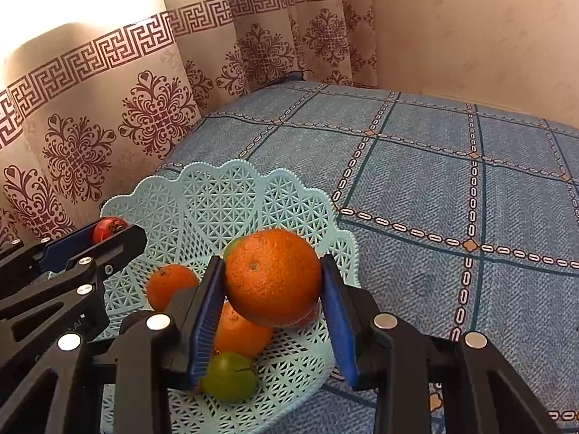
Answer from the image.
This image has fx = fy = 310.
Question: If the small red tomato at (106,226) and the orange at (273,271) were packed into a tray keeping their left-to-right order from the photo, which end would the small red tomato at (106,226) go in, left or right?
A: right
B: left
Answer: B

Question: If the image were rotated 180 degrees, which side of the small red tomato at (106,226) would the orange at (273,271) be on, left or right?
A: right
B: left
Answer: B

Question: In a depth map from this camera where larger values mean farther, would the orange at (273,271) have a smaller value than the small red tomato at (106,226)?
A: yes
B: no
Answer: A

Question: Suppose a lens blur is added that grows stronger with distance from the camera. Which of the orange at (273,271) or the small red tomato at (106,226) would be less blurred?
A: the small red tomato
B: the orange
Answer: B

